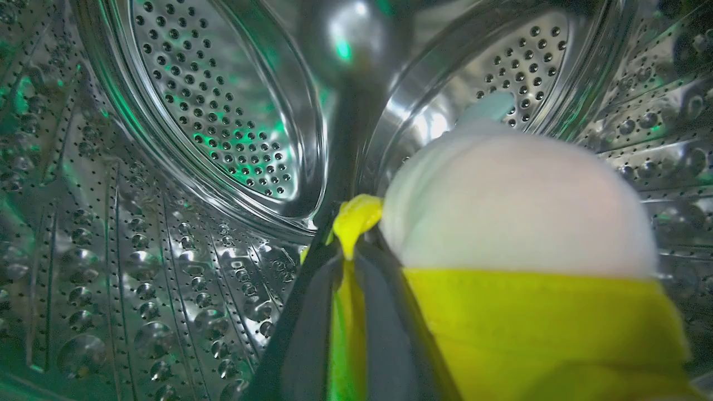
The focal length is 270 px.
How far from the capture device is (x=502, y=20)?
0.931 feet

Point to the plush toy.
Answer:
(518, 223)

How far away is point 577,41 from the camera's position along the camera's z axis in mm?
280
